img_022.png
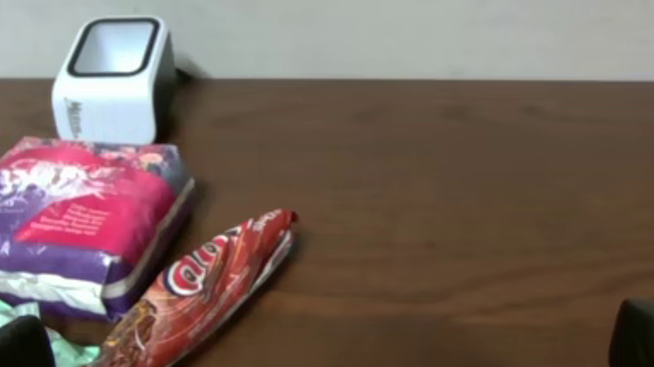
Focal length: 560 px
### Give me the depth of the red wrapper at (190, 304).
29 cm, roughly.

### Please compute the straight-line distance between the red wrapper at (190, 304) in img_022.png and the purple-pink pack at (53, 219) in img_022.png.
Just about 9 cm.

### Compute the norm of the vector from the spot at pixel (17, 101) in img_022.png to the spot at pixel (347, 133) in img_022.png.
It comes to 36 cm.

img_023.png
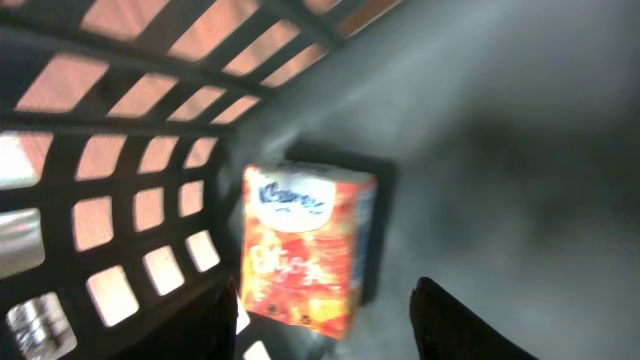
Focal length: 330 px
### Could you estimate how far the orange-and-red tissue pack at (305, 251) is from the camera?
Around 13 cm.

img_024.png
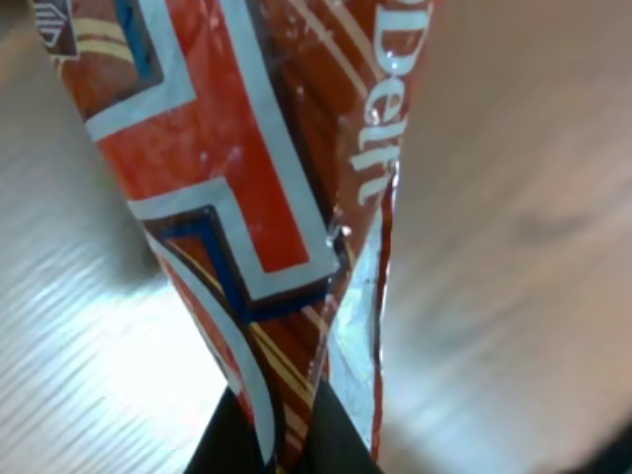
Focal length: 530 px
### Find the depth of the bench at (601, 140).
Approximately 26 cm.

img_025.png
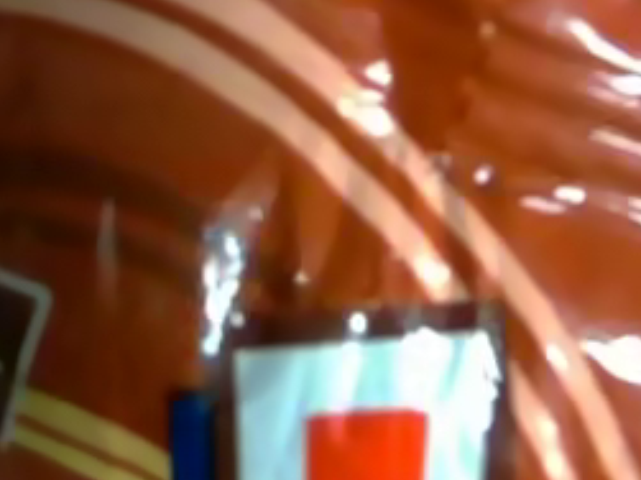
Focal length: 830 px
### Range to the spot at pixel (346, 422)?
About 7 cm from the camera.

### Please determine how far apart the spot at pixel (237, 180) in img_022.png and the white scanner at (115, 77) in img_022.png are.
About 14 cm.

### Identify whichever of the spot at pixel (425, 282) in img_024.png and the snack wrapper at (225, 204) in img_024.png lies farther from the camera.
The spot at pixel (425, 282) in img_024.png, by depth.

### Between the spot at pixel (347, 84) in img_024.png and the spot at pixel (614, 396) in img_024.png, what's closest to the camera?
The nearer one is the spot at pixel (347, 84) in img_024.png.

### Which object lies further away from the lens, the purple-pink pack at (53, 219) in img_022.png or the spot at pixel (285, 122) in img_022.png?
Farther: the spot at pixel (285, 122) in img_022.png

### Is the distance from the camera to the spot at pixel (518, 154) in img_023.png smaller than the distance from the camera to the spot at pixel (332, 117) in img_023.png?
yes

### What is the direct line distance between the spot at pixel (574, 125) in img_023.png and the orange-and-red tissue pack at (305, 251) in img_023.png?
approx 12 cm

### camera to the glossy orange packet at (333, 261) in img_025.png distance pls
7 cm.

